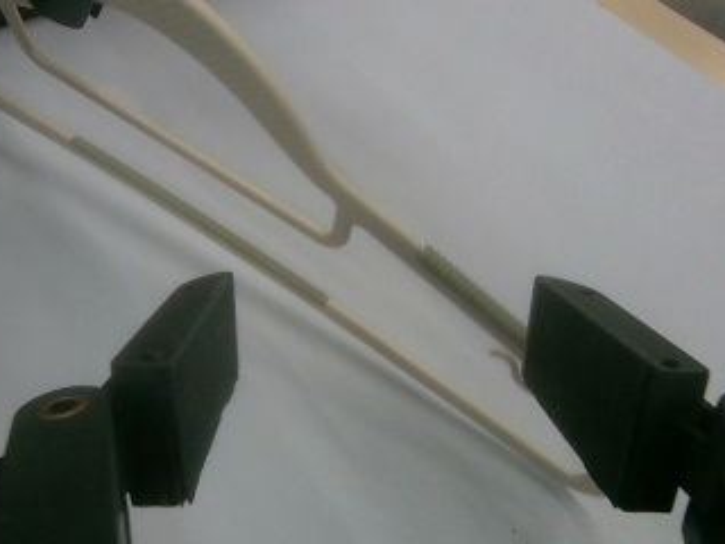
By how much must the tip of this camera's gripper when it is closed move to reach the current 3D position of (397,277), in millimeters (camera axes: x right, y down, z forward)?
(15, -4, 143)

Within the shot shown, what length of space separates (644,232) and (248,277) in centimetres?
22.7

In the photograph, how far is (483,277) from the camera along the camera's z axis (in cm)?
26.3

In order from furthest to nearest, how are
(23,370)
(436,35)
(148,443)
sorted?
(436,35) > (23,370) > (148,443)

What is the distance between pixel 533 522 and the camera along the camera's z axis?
206 mm

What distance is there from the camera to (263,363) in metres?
0.224

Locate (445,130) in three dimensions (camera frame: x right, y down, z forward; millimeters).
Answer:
(52, -90, 314)

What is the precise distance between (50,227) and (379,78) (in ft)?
0.722

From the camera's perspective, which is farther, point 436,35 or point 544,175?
point 436,35

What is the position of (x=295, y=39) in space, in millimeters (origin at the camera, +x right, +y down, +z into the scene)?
(-47, -162, 341)

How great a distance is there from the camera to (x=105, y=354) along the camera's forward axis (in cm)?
21.5

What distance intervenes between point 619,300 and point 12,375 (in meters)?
0.296

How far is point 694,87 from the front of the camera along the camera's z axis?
1.198 feet

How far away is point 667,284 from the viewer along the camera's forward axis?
275 mm

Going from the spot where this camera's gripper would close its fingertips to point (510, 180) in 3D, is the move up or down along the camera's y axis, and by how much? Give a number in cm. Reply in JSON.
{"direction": "up", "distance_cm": 6.2}

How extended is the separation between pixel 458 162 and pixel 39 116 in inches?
9.84

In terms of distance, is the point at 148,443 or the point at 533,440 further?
the point at 533,440

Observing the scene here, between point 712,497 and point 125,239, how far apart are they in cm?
24.9

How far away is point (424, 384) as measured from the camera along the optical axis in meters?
0.230

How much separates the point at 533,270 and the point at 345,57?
0.192 m

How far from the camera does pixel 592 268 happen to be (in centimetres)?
27.5

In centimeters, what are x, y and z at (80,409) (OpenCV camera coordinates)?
(-3.7, 1.8, 6.3)

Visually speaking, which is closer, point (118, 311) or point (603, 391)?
point (603, 391)

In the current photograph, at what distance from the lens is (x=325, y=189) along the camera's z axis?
0.890 ft

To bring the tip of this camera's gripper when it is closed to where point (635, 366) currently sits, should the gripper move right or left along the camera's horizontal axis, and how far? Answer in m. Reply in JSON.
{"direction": "right", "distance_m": 0.037}

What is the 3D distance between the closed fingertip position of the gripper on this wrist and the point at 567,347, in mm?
41

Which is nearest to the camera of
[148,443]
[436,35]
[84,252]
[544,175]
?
[148,443]
